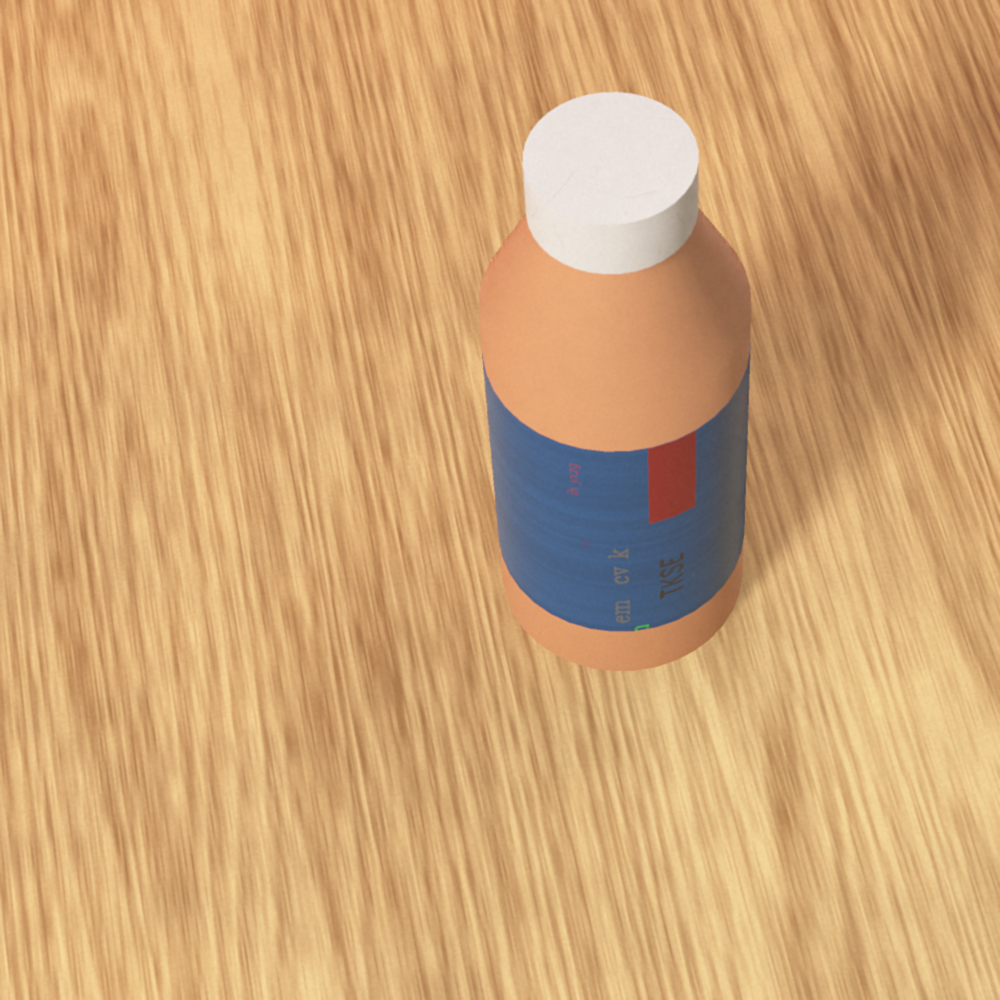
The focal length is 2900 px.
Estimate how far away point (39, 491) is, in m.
0.615
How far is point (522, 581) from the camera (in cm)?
57.3
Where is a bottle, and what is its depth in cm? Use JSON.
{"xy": [617, 391], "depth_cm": 50.9}
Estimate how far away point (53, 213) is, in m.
0.660
